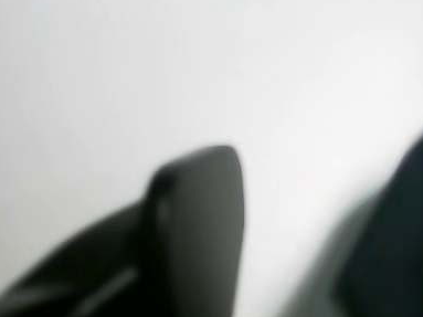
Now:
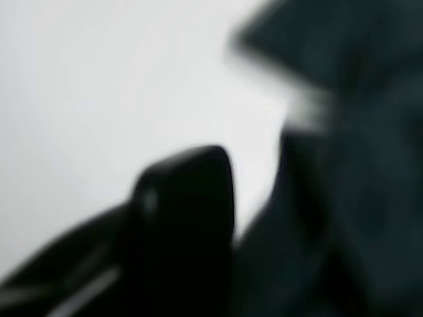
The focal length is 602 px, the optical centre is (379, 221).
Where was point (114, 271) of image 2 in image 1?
on the gripper
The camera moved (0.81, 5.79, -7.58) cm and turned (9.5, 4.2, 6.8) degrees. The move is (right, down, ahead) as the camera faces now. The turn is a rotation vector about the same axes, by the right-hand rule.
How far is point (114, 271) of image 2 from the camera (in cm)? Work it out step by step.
Match in image 1: it moves with the camera, so can't triangulate
Depth by eye ≈ 7.7 cm
